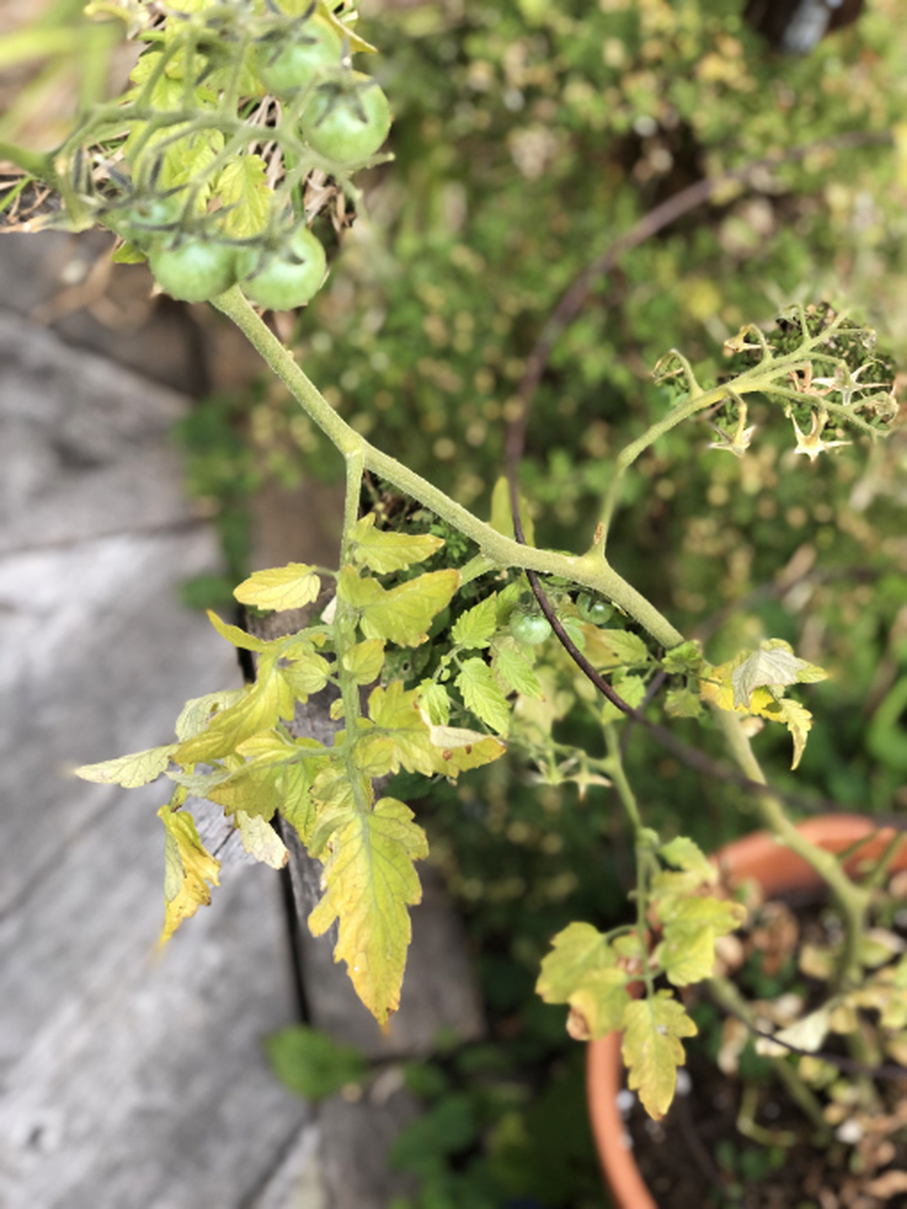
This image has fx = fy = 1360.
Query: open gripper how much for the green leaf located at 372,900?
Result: For the green leaf located at 372,900, the width is 0.026 m.
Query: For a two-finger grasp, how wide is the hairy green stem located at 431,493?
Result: In reality, the hairy green stem located at 431,493 is 0.006 m wide.
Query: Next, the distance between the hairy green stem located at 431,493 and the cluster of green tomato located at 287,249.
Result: The hairy green stem located at 431,493 and the cluster of green tomato located at 287,249 are 0.085 m apart.
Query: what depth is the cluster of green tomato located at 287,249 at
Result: Seen from the camera, the cluster of green tomato located at 287,249 lies at a depth of 0.319 m.
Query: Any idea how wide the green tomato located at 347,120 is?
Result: The breadth of the green tomato located at 347,120 is about 0.021 m.
